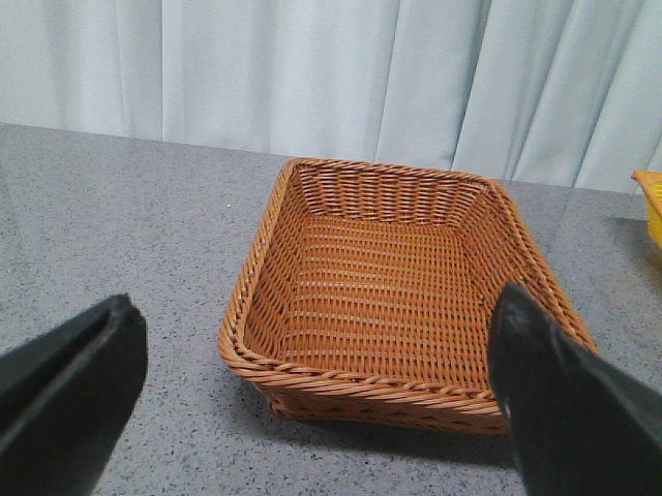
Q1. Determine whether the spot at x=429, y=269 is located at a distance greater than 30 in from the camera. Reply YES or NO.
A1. NO

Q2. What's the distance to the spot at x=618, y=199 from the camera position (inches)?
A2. Roughly 29 in

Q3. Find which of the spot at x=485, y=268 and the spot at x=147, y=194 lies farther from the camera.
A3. The spot at x=147, y=194

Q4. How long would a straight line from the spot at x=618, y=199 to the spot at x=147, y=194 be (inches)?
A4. Roughly 25 in

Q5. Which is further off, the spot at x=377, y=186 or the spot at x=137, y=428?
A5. The spot at x=377, y=186

